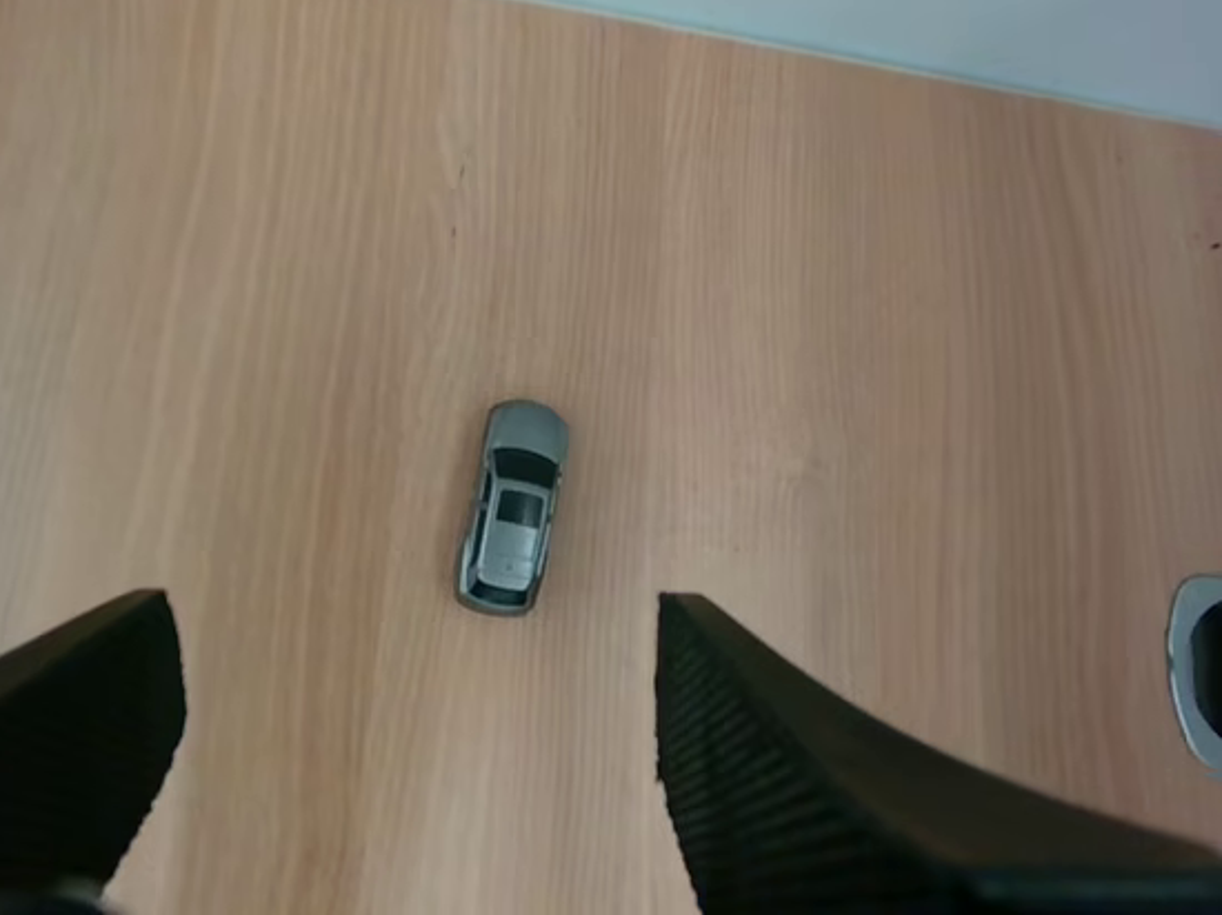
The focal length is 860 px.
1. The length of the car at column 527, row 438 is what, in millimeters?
I'd say 68mm.
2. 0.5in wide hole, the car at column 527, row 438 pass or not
No.
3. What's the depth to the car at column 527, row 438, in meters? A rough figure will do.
Around 0.27m.
